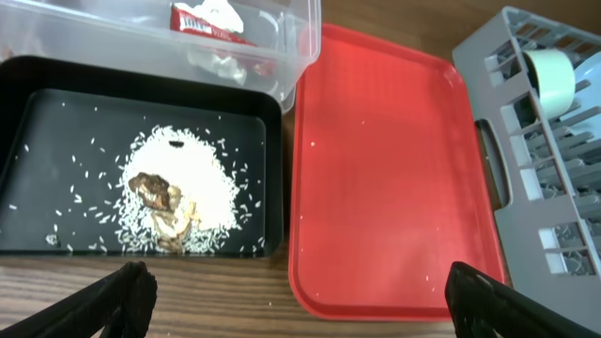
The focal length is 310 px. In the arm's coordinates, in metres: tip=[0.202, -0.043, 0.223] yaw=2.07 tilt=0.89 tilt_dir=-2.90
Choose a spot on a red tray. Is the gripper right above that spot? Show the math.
Red tray: at (391, 217)
Going straight down, the gripper lands at: (227, 289)
Error right in the image ≈ 0.198 m
Error up in the image ≈ 0.089 m
Image right, in the arm's axes = (cos(yaw), sin(yaw)) = (cos(2.07), sin(2.07)) = (-0.479, 0.878)
Image up, in the arm's axes = (-sin(yaw), cos(yaw)) = (-0.878, -0.479)
Move = error right * image right + error up * image up = 0.198 * (-0.479, 0.878) + 0.089 * (-0.878, -0.479) = (-0.173, 0.131) m
Goal = tip + move = (0.202, -0.043) + (-0.173, 0.131) = (0.029, 0.088) m
Length of the move = sqrt((-0.173)^2 + 0.131^2) = 0.217 m
Lined up (within 0.02 m)? 0.217 >= 0.02, so no
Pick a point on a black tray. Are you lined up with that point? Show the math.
Black tray: at (69, 102)
Going straight down, the gripper lands at: (227, 289)
Error right in the image ≈ -0.180 m
Error up in the image ≈ 0.179 m
Image right, in the arm's axes = (cos(yaw), sin(yaw)) = (cos(2.07), sin(2.07)) = (-0.479, 0.878)
Image up, in the arm's axes = (-sin(yaw), cos(yaw)) = (-0.878, -0.479)
Move = error right * image right + error up * image up = -0.180 * (-0.479, 0.878) + 0.179 * (-0.878, -0.479) = (-0.071, -0.244) m
Goal = tip + move = (0.202, -0.043) + (-0.071, -0.244) = (0.131, -0.287) m
Length of the move = sqrt((-0.071)^2 + (-0.244)^2) = 0.254 m
Lined up (within 0.02 m)? 0.254 >= 0.02, so no
